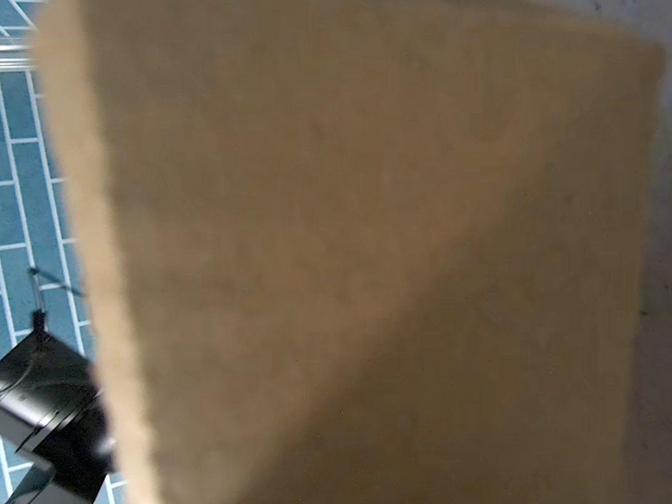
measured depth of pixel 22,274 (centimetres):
75.9
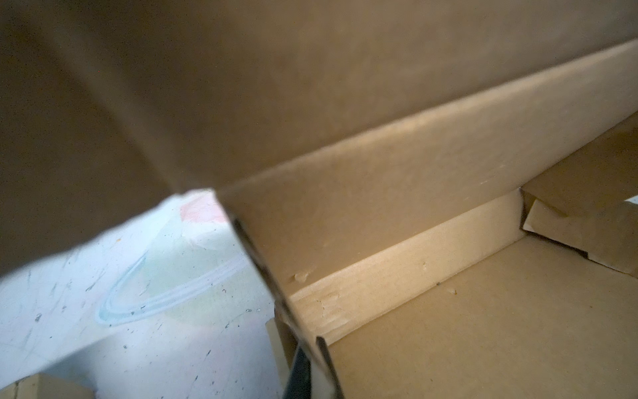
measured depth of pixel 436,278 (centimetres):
20.6
